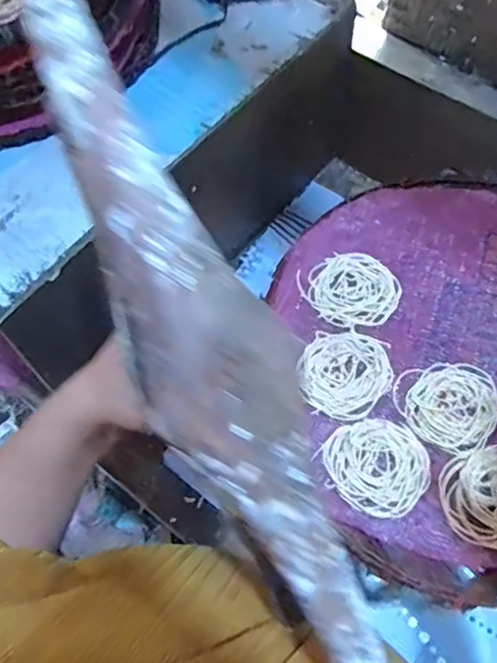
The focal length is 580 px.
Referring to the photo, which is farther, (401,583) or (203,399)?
(401,583)

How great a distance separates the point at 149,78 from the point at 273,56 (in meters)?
0.132

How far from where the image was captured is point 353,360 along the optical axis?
1.596 ft

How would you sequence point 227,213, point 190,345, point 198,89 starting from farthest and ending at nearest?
point 227,213, point 198,89, point 190,345

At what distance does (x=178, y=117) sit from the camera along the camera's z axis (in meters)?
0.582

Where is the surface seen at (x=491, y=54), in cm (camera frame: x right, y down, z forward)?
(32.8, -37.3, 78.2)

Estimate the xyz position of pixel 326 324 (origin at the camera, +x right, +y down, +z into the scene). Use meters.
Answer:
(0.068, -0.006, 0.504)

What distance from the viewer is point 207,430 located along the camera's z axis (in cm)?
23.7

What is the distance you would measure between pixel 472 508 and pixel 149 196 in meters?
0.335

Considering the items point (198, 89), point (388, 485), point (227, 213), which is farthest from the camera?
point (227, 213)

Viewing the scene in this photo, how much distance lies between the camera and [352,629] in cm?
24.7

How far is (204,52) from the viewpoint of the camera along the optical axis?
2.040 feet

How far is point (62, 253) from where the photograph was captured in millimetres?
506

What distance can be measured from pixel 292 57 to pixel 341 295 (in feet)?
0.910

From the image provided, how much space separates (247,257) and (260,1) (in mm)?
298

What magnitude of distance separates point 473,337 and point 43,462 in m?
0.356

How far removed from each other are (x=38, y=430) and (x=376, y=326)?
28.4 cm

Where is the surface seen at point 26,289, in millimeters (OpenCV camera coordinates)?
(-184, -35, 492)

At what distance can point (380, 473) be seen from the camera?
44.1 cm

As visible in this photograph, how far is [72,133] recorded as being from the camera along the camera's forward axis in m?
0.242

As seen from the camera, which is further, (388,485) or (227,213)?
(227,213)

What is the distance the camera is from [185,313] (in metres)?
0.234

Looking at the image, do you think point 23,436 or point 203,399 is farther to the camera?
point 23,436
